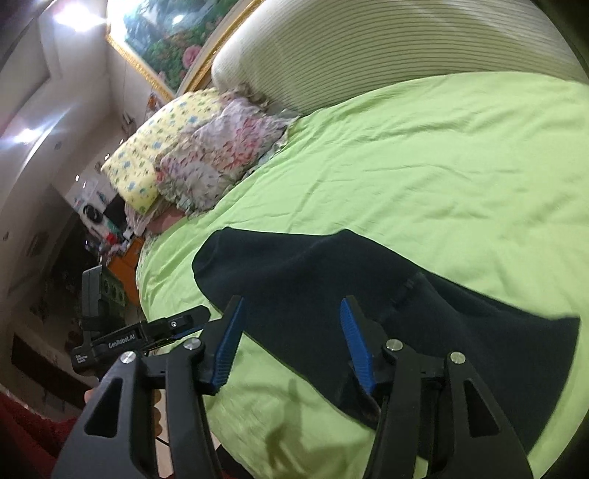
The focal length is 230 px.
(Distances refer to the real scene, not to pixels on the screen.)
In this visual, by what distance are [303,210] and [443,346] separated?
0.878 ft

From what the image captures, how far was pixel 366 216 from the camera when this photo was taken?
260 millimetres

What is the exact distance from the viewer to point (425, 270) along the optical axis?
0.173 metres

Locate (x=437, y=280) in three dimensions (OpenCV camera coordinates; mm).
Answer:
(122, 31, 162)

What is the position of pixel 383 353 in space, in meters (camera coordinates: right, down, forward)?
(0.034, 0.041, 0.073)

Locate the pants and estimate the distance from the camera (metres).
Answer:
[368, 294], 0.191 metres

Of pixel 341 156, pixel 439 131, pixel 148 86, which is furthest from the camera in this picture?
pixel 148 86

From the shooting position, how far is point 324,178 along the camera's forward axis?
0.358 metres

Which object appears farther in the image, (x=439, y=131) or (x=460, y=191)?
(x=439, y=131)

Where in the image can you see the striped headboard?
[405,48]

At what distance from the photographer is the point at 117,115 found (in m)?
1.553

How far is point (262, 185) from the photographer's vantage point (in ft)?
1.606

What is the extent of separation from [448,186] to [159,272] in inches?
24.11

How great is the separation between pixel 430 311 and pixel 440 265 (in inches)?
1.87

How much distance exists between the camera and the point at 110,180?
1.796 ft

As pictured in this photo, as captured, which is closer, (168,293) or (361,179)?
(361,179)

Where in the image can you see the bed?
(441,165)

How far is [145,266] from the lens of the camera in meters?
0.542

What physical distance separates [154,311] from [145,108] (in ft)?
5.400

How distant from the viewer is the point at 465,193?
7.18 inches

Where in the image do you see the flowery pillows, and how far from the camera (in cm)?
(206, 155), 56.2 cm
